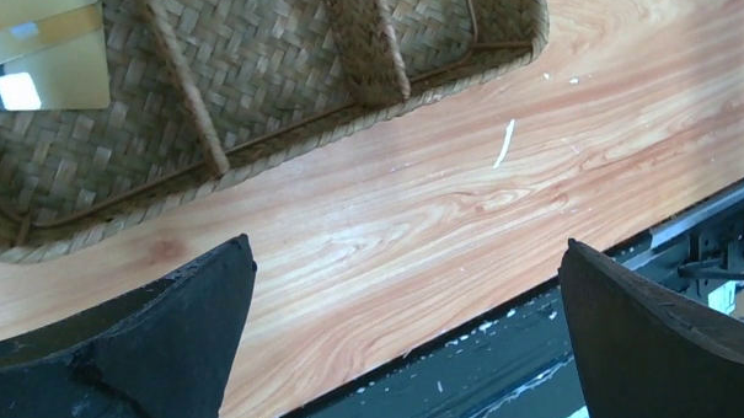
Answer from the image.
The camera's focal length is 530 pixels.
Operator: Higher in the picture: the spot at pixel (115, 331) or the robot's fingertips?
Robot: the robot's fingertips
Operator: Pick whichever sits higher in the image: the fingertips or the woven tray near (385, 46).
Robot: the woven tray near (385, 46)
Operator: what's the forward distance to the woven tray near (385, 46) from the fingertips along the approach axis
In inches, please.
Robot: approximately 4.3 inches
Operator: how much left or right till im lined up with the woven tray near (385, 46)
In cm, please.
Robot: left 1.0 centimeters
